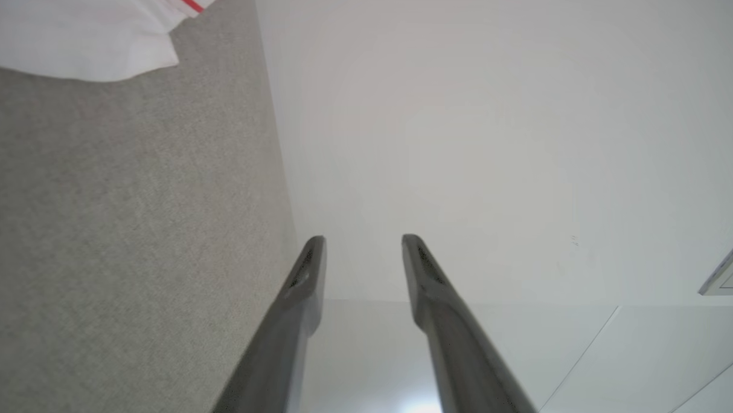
* **the spot at pixel (x=35, y=349) depth estimate:** 11.9 cm
* **Euclidean distance the spot at pixel (x=97, y=228) to the spot at pixel (x=206, y=344):** 13.5 cm
* **greater camera distance (the spot at pixel (x=253, y=94), the spot at pixel (x=172, y=387)):** the spot at pixel (x=253, y=94)
* **estimated depth of the spot at pixel (x=173, y=219):** 19.5 cm
* **the spot at pixel (x=97, y=228) or the spot at pixel (x=206, y=344) farther away:** the spot at pixel (x=206, y=344)
* **estimated depth of the spot at pixel (x=106, y=129):** 14.6 cm
